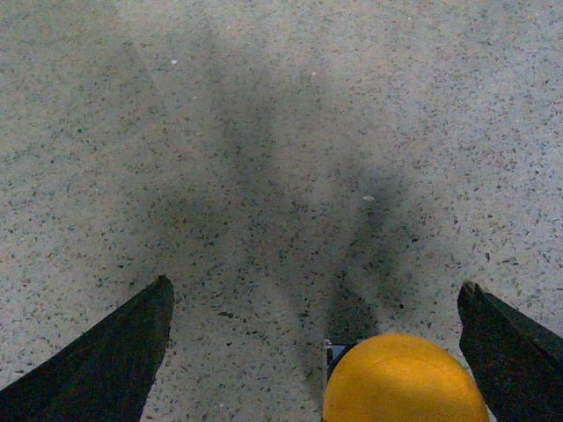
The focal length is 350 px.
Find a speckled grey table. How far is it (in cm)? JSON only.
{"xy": [265, 132], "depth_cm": 19.9}
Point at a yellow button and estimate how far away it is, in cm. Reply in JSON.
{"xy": [404, 381], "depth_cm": 7.2}
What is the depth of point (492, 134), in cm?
18.8
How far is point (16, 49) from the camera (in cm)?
24.6
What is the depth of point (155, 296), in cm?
8.8
